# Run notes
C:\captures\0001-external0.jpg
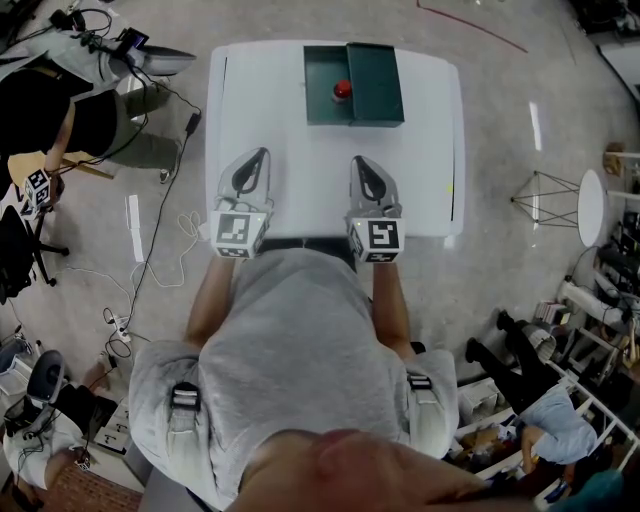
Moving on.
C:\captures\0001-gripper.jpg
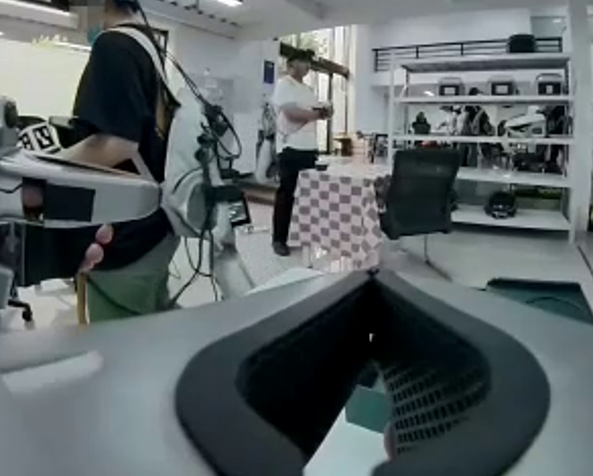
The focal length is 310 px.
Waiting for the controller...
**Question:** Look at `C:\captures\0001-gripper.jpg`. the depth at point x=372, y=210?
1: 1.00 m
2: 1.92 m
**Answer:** 2

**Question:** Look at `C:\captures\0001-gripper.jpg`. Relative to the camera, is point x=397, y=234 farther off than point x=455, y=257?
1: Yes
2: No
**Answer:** 2

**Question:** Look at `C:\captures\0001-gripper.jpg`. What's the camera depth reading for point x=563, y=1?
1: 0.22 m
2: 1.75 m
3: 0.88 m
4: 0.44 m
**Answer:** 2

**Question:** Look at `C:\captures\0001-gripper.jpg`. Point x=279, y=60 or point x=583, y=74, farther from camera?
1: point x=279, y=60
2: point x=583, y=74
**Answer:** 1

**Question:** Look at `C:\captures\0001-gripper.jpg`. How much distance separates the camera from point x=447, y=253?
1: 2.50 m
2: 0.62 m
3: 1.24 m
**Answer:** 1

